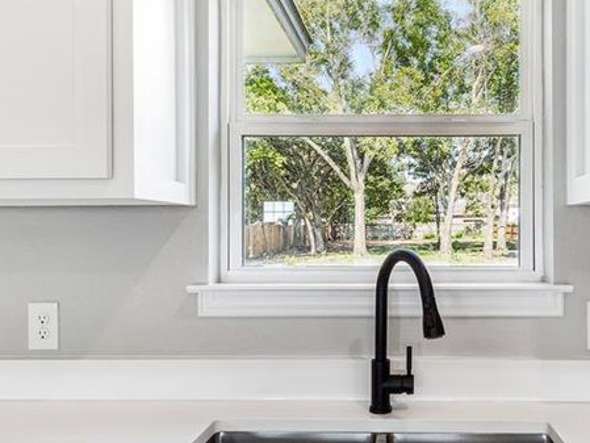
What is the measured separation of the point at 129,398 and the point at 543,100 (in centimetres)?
129

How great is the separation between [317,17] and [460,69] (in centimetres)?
41

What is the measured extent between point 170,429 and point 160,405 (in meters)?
0.20

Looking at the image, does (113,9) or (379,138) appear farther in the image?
(379,138)

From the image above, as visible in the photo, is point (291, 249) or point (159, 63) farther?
point (291, 249)

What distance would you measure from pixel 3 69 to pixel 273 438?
947 mm

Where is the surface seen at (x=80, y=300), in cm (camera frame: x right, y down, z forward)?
(-53, 20, 170)

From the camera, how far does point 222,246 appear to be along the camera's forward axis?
173 cm

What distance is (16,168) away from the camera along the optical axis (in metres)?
1.35

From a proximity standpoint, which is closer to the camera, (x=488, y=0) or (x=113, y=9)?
(x=113, y=9)

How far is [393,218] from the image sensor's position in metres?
1.70

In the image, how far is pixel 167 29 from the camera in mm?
1538

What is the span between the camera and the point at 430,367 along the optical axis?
1.54 m

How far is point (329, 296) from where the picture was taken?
1605 millimetres

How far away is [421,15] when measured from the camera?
5.52ft

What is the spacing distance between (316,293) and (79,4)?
0.82 metres

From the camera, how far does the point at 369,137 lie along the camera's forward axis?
171 centimetres

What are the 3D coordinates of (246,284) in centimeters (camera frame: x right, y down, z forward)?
(-12, 16, 166)

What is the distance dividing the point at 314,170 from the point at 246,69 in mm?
332

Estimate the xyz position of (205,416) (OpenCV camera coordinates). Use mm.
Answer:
(-197, 443, 1504)

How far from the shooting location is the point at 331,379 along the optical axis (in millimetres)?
1583
